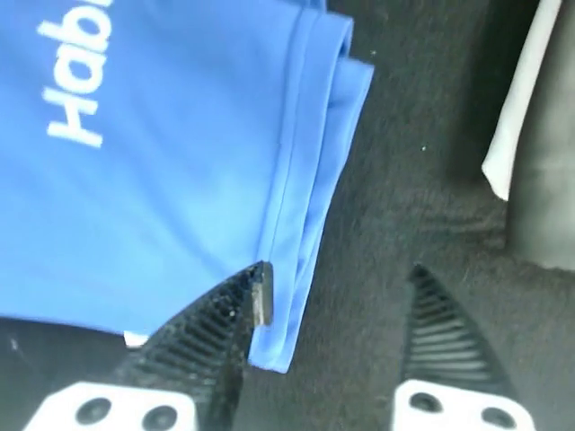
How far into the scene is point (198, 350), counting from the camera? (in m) 0.093 m.
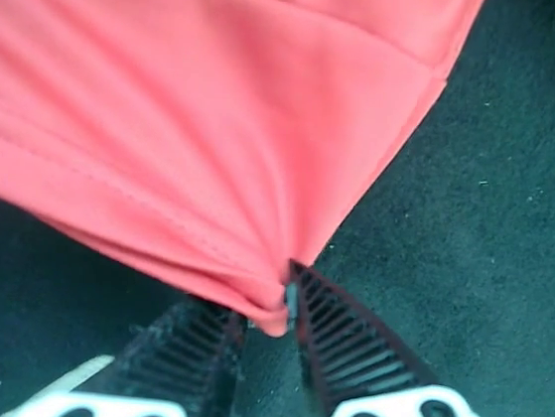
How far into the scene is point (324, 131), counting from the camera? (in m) 0.143 m.
